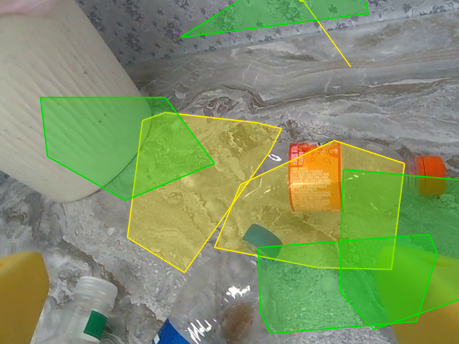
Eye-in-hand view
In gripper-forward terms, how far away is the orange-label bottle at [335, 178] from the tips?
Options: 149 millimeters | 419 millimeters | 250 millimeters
149 millimeters
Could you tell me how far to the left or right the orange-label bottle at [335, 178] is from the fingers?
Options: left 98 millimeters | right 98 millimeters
right 98 millimeters
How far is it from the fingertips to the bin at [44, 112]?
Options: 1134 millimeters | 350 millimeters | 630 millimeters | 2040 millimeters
350 millimeters
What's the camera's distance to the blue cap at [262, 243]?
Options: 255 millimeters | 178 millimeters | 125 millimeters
255 millimeters
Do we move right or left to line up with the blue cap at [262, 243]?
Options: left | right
right
